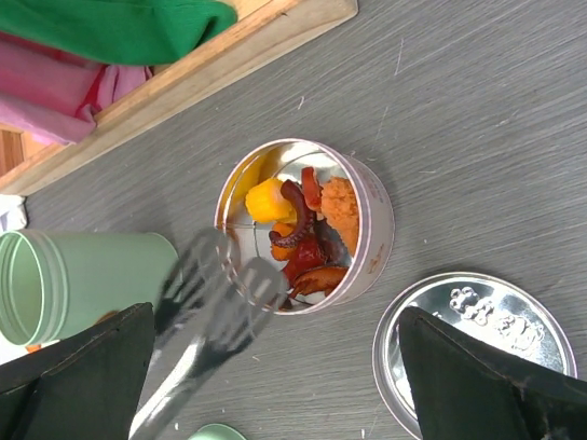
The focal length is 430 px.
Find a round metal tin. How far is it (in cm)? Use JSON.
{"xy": [479, 304], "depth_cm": 30.8}
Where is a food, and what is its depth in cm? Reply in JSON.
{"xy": [338, 207], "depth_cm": 32.1}
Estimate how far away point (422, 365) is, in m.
0.126
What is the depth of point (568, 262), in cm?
27.9
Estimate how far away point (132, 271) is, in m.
0.424
